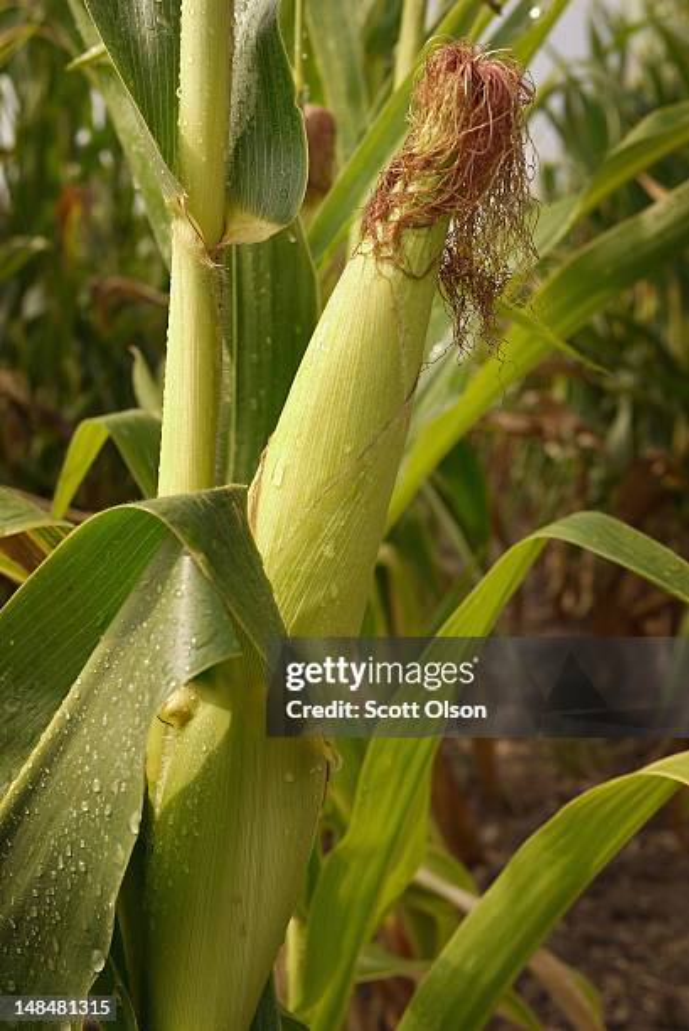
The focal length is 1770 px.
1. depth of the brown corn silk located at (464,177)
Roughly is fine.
24 inches.
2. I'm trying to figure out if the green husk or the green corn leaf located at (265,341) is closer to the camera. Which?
The green husk.
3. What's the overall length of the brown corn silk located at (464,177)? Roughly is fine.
4 inches.
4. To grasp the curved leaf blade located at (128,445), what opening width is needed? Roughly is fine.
2 inches.
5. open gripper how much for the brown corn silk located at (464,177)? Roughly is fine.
2 inches.
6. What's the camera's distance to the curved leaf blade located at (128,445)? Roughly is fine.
31 inches.
